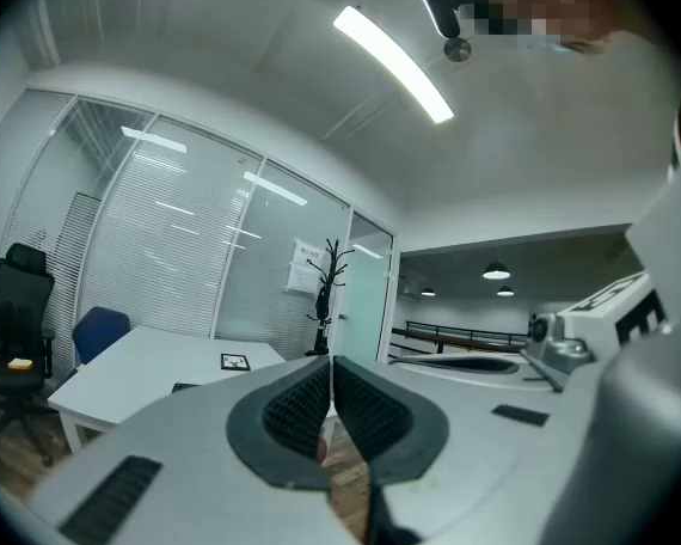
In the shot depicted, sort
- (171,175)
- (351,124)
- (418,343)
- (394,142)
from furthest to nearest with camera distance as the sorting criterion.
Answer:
1. (418,343)
2. (394,142)
3. (351,124)
4. (171,175)

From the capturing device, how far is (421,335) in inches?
84.59

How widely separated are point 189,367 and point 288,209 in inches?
55.79

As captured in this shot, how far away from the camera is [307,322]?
64.93 inches

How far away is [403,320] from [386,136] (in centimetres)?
577.3

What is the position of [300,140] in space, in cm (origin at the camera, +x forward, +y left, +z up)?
(163.1, 41.3, 143.1)

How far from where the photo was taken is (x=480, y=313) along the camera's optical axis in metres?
4.800

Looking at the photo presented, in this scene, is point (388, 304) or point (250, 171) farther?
point (388, 304)

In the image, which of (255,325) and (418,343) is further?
(418,343)

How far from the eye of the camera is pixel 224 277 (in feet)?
3.895

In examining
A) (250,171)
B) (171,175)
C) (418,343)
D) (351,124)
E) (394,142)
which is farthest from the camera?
(418,343)

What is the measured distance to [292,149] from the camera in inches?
61.92

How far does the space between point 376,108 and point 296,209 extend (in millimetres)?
1650

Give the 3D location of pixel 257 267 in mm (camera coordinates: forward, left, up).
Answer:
(1372, 678, 42)

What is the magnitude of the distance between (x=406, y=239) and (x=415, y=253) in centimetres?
25.4

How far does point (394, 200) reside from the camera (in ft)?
8.658

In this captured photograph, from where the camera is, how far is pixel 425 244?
2338 mm

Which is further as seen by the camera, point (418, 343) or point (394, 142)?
point (418, 343)

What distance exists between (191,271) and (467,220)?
288.7 cm

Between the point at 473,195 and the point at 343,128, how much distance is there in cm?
194.5

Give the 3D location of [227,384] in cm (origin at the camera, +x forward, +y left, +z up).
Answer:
(6.8, 5.2, -5.4)

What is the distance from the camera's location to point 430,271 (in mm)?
6058

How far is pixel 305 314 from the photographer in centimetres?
163.6
